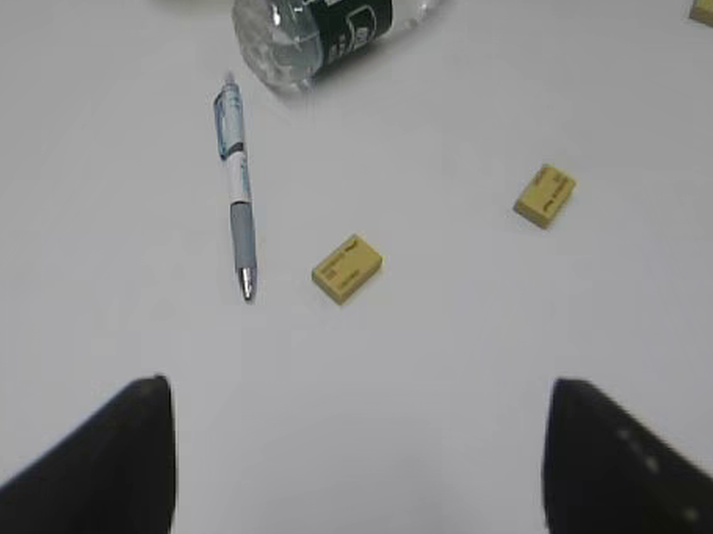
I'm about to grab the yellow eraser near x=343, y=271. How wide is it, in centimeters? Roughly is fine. 2
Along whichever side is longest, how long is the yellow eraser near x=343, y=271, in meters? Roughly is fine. 0.03
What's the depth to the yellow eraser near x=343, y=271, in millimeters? 390
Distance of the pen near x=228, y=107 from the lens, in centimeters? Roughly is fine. 44
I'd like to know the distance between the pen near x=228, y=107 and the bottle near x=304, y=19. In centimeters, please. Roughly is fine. 7
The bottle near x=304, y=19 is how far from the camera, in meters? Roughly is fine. 0.43
